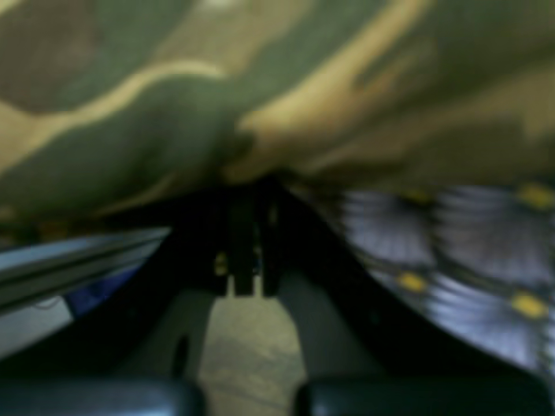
**Question:** quick q: the point at (89, 259) under 10 centimeters from the cam? True or false?
**Answer:** False.

**Question:** What's the camera's distance to the point at (510, 290)? In cm, please. Tell me briefly.
**Answer:** Roughly 9.4 centimeters.

**Question:** From this vantage point, how far off is the point at (551, 238)? In cm, please. Tell me briefly.
**Answer:** Approximately 9.0 centimeters.

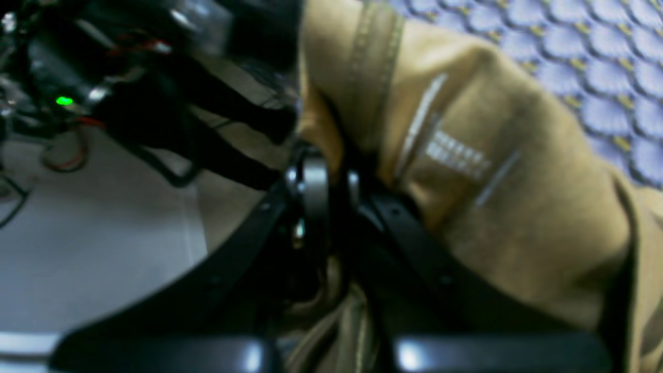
**Question:** quick q: the point at (511, 28) under 17 centimeters from the cam? True or false?
**Answer:** False.

**Question:** What's the camera's distance to the point at (608, 48)? In cm, please. Tell me briefly.
**Answer:** Roughly 18.1 centimeters.

**Question:** From this vantage point, how far off is the point at (539, 81)? In cm, please. Tell me briefly.
**Answer:** Approximately 20.0 centimeters.

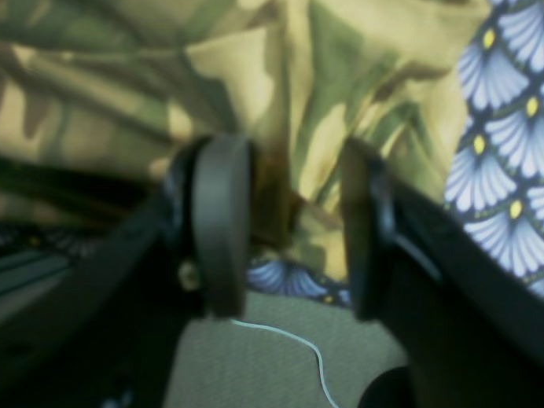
**Question:** quick q: the point at (428, 78) under 20 centimeters from the cam? True or false?
**Answer:** True.

**Question:** What's the camera's distance to the point at (91, 49)? In cm, please. Tell me briefly.
**Answer:** Roughly 13.0 centimeters.

**Question:** From this vantage point, how far off is the point at (332, 48)? In cm, please. Tell me briefly.
**Answer:** Approximately 14.1 centimeters.

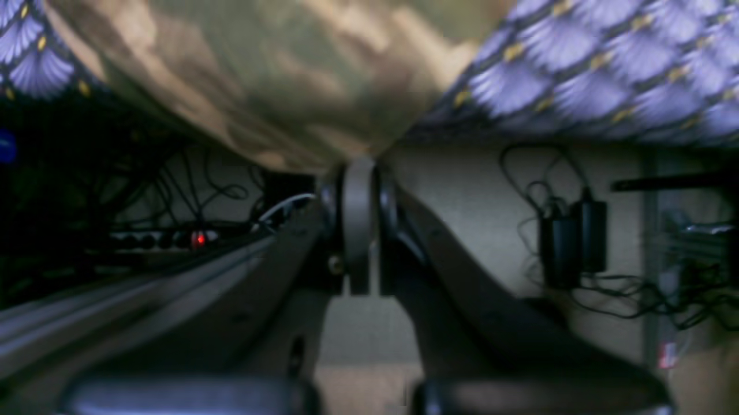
**Question:** quick q: the point at (172, 71) under 30 centimeters from the cam? True or false?
**Answer:** True.

**Question:** What's the camera's distance to the point at (420, 260)? In cm, please. Tell me briefly.
**Answer:** Roughly 7.9 centimeters.

**Question:** From this vantage point, how far off is the point at (219, 64)? In cm, please. Tell me briefly.
**Answer:** Approximately 13.2 centimeters.

